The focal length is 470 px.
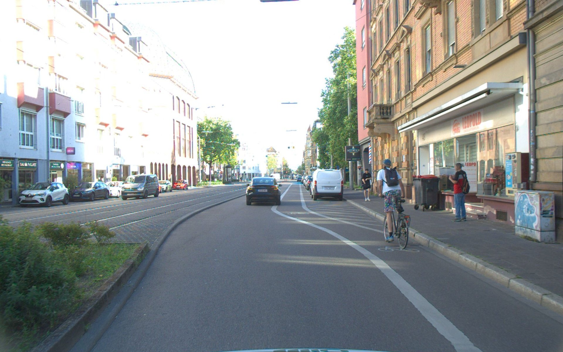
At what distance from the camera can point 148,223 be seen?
50.2 ft

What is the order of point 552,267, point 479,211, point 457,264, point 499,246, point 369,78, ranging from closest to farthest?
point 552,267 → point 457,264 → point 499,246 → point 479,211 → point 369,78

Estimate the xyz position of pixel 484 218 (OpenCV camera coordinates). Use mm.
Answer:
(6080, 1312, 14477)

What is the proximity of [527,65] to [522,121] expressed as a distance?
1.30 m

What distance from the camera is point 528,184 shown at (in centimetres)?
1139

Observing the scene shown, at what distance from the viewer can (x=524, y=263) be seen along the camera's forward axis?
25.8ft

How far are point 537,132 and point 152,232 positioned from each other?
9.92 meters

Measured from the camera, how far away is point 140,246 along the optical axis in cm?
927

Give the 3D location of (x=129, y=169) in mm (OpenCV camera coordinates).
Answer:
(-18107, -375, 54622)

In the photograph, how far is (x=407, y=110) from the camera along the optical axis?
2313 cm

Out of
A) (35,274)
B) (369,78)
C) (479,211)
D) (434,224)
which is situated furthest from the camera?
(369,78)

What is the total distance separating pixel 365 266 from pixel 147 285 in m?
3.77

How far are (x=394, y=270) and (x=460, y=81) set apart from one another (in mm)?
9593

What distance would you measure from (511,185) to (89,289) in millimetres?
10198

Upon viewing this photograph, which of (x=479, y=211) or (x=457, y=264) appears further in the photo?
(x=479, y=211)

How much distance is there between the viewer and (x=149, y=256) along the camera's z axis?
8867 mm

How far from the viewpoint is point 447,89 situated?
1706cm

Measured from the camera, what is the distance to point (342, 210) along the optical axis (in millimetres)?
22028

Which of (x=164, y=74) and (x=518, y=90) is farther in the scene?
(x=164, y=74)

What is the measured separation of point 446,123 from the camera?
17810 mm

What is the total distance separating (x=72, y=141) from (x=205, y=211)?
23985 mm

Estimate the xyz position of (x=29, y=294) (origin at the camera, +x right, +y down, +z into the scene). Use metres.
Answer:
(-2.39, 1.07, 4.42)

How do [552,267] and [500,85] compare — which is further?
[500,85]
